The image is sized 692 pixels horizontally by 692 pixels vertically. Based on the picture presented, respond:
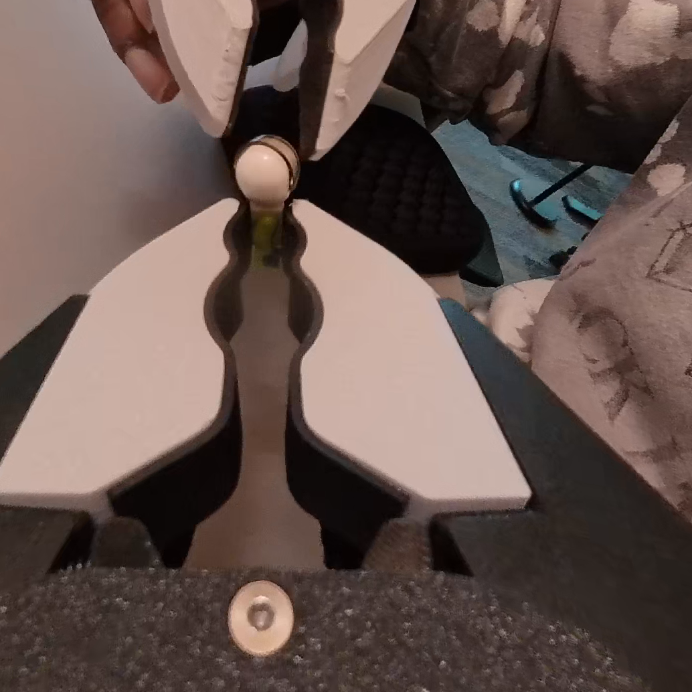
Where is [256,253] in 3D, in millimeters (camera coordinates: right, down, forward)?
(-23, -25, 133)

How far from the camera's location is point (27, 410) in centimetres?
7.0

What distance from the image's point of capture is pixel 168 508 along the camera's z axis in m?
0.07

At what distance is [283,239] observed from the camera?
12.5cm

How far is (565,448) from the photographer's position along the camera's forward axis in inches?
3.09

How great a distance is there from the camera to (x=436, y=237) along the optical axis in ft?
1.06

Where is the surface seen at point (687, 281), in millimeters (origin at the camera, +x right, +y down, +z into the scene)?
(147, -33, 259)

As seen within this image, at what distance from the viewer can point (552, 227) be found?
2362 mm

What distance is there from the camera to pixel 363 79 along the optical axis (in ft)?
0.38

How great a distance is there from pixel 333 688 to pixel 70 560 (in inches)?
1.22

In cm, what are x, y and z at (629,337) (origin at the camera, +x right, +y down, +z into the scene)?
(12.8, -0.9, 27.4)

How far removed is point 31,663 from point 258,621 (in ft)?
0.07

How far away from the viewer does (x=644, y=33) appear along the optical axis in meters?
0.31

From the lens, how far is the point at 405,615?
2.22 inches
